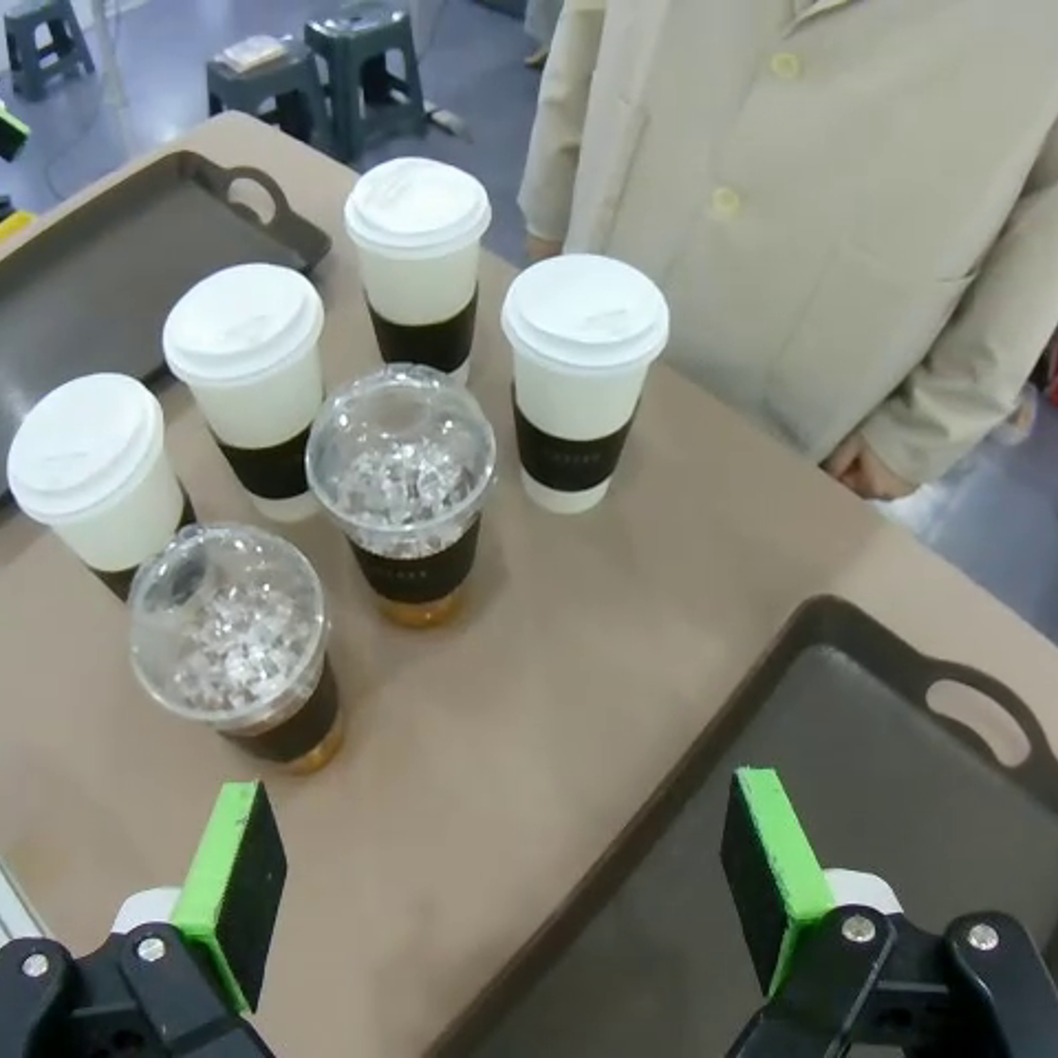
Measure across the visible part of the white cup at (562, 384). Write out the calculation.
Physical size ~ 7.6 cm
Edge pixels: (513, 391), (647, 374)
Apparent size = sqrt((647 - 513)**2 + (391 - 374)**2) = 135 px
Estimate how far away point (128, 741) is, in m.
0.425
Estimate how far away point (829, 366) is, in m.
0.602
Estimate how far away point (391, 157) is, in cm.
220.9
